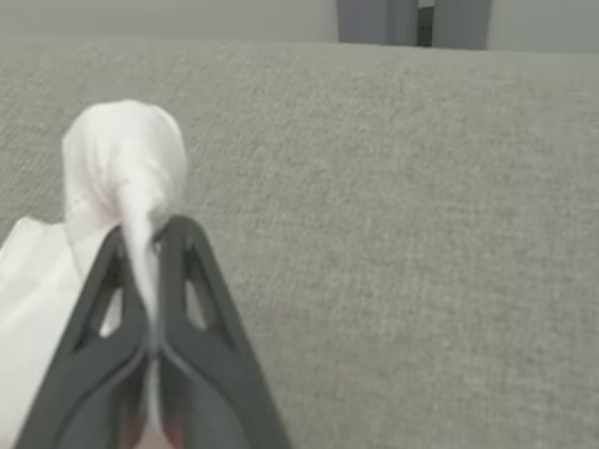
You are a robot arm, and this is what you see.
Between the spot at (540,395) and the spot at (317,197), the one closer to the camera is the spot at (540,395).
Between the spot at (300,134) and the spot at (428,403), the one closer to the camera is the spot at (428,403).
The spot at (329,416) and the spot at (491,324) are 1.9 in apart.
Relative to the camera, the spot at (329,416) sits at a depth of 7.3 in.
